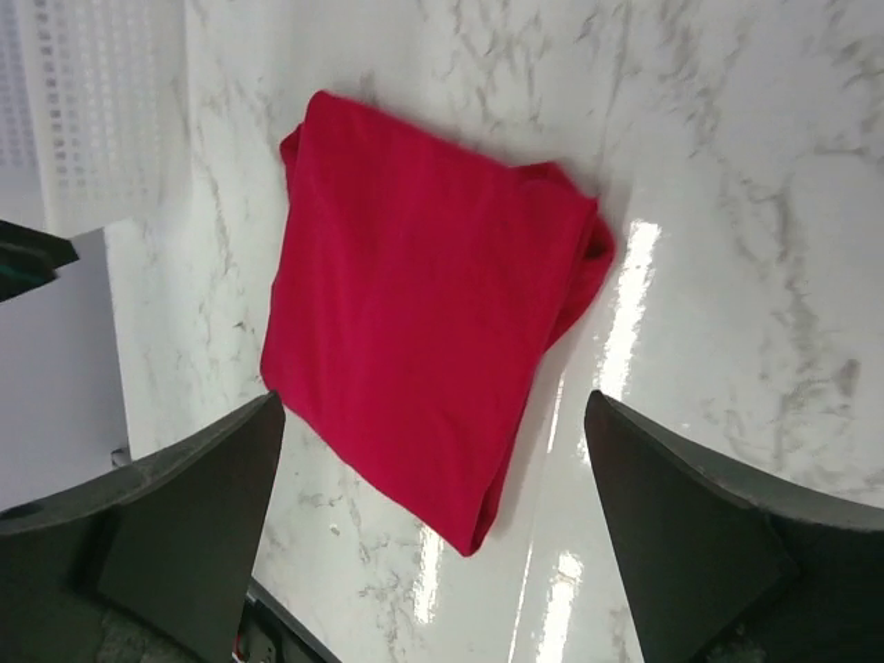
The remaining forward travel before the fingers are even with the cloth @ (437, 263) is 5.0 inches.
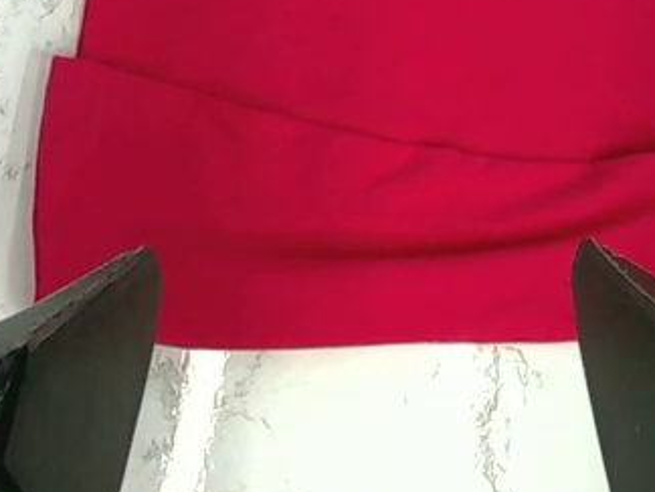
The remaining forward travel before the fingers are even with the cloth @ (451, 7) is 9.0 inches.
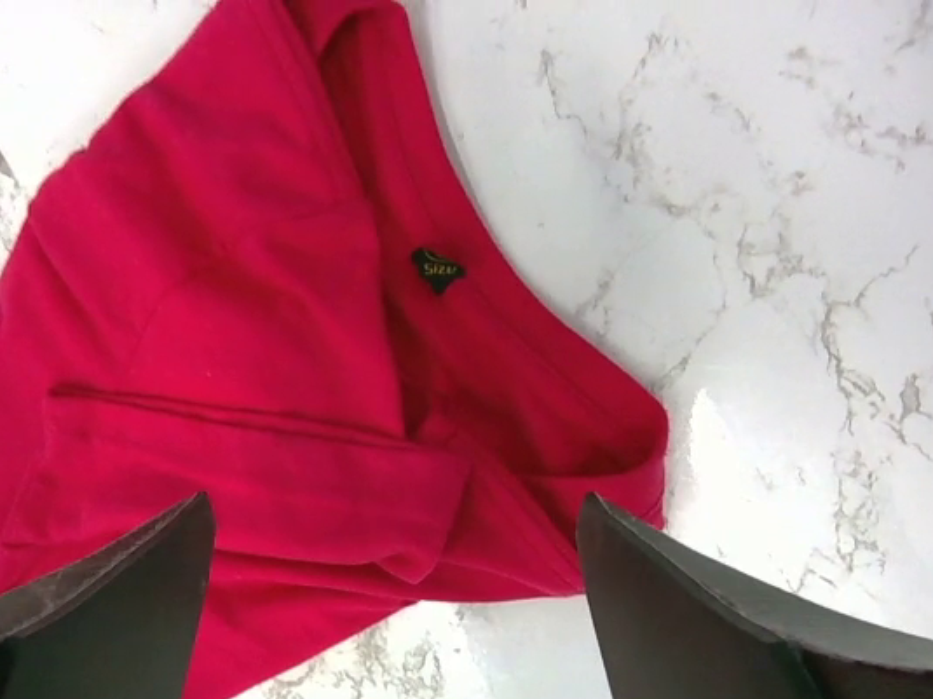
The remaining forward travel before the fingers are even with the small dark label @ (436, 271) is 3.8 inches.
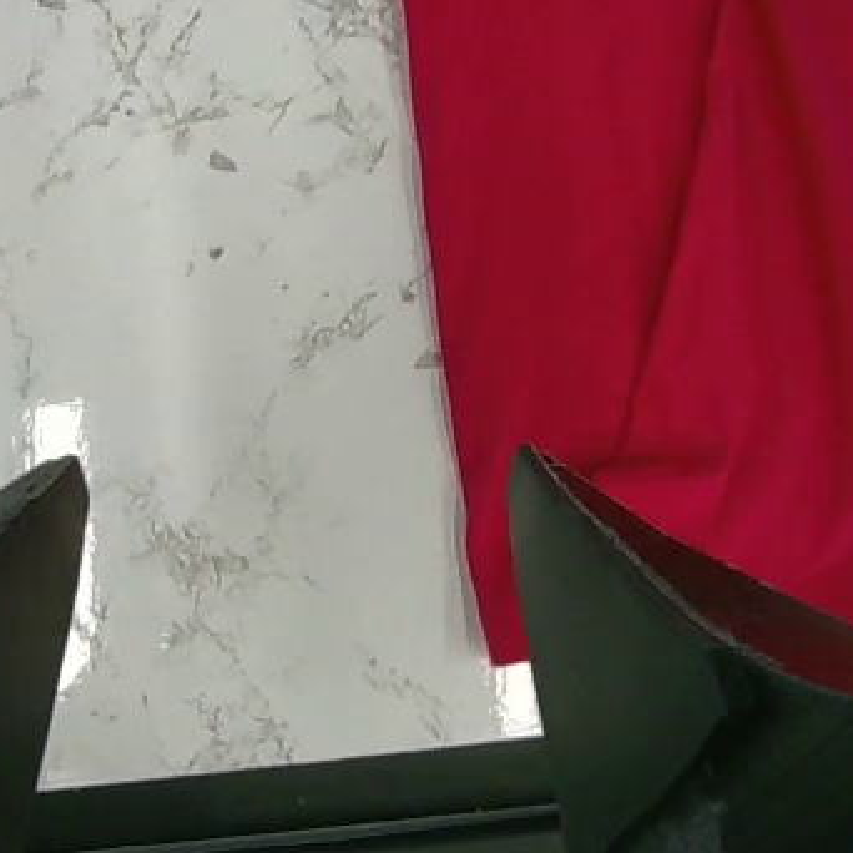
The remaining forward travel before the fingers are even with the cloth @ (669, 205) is 7.7 inches.
